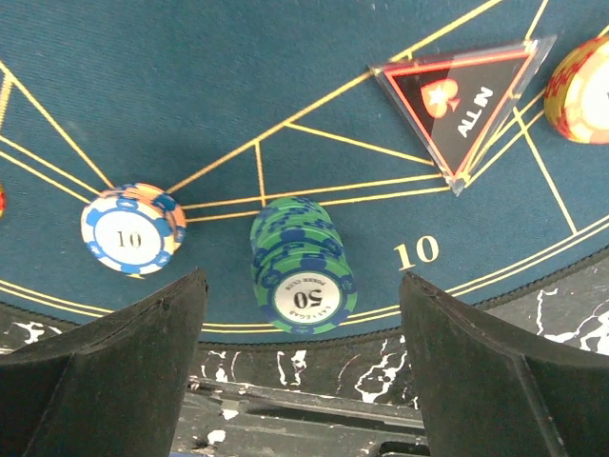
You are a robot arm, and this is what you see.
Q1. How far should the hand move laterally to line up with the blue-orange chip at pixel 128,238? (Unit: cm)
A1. left 7.8

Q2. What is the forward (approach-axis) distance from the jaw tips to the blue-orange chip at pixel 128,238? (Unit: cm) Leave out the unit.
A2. 2.4

